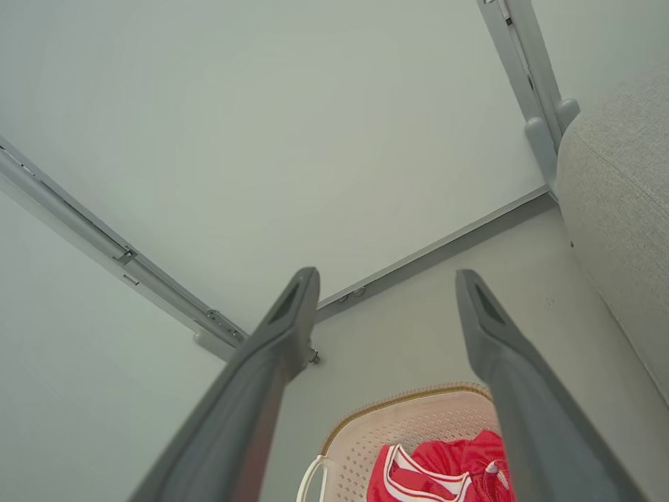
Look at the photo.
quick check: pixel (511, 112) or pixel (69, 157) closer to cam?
pixel (511, 112)
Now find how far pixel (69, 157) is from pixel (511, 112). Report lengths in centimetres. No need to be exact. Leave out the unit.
96
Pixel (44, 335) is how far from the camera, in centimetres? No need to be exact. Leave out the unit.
67
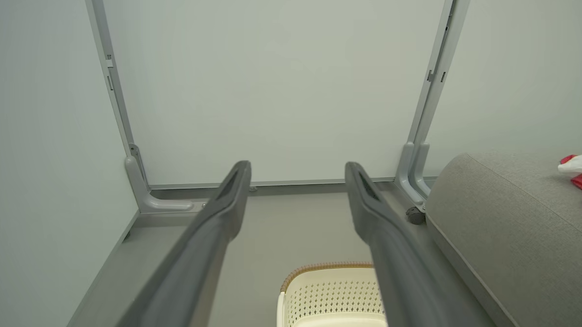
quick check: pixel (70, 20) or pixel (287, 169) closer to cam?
pixel (70, 20)
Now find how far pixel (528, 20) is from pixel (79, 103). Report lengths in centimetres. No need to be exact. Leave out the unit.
130
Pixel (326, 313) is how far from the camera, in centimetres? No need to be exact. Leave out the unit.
54
